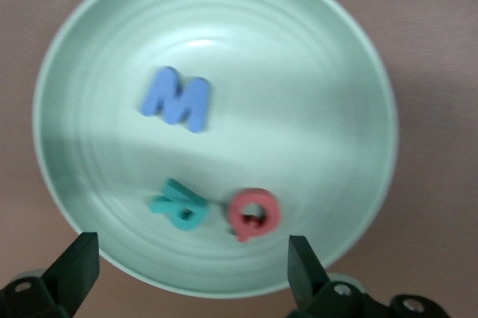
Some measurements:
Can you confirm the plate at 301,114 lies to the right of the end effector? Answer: yes
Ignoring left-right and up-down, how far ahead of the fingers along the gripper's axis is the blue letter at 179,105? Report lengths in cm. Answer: 2.9 cm in the pointing direction.
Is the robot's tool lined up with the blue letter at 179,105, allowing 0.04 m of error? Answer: no
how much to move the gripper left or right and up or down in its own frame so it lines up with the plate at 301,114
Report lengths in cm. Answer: To center the plate at 301,114 on the tool axis, the gripper moves 6.1 cm to the right and 6.9 cm up.
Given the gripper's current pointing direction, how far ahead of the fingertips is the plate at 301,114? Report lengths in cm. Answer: 3.1 cm in the pointing direction.
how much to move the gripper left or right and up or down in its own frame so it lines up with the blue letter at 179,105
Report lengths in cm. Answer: It's 1.0 cm to the left and 7.4 cm up.
